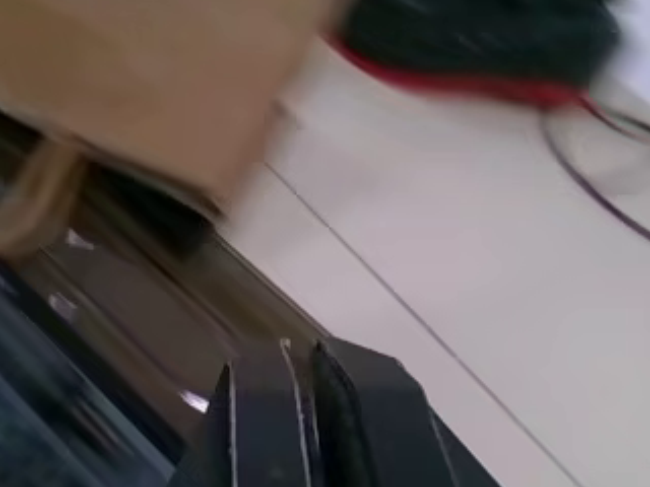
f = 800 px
Operator: Is it point (78, 323) or point (291, 433) that's farther from the camera?
Robot: point (78, 323)
Operator: Range to point (256, 378)?
Robot: 8.1 centimeters
Operator: depth from camera for point (388, 106)
Robot: 49.5 centimeters
Operator: Please tell me the depth of point (169, 429) as seen from the camera.
Robot: 24.4 centimeters
Operator: I need to know: is point (291, 356) nearer the camera than point (285, 191) is?
Robot: yes
